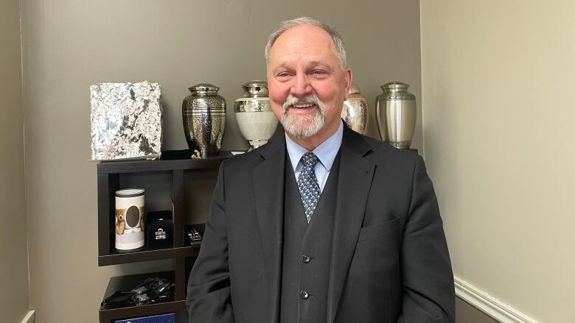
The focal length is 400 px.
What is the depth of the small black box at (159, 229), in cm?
155.2
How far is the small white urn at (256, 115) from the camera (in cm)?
162.6
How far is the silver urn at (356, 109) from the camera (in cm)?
172.2
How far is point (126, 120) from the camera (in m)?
1.49
